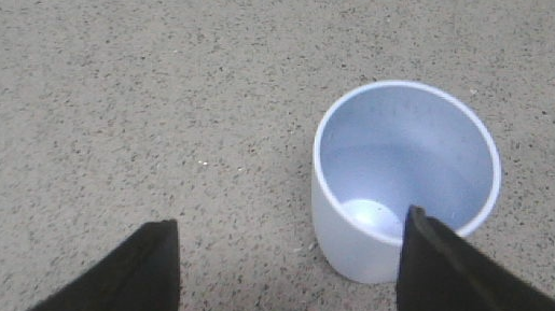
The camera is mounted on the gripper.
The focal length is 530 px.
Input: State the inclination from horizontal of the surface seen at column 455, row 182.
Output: Around 87°.
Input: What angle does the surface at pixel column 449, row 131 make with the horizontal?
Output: Around 88°.
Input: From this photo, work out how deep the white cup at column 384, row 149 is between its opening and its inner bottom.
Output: Around 104 mm.
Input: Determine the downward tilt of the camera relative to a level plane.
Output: Around 62°.
